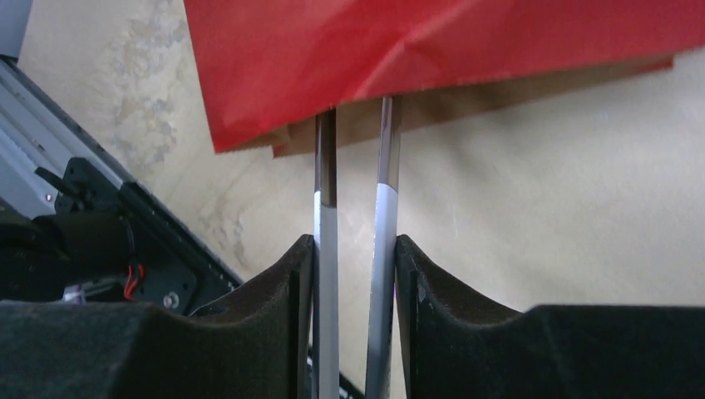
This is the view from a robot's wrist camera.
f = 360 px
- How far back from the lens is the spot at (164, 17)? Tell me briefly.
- I'd say 0.308 meters.
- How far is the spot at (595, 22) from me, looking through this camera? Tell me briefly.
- It's 0.141 meters away.
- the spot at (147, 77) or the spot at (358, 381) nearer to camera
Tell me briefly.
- The spot at (358, 381).
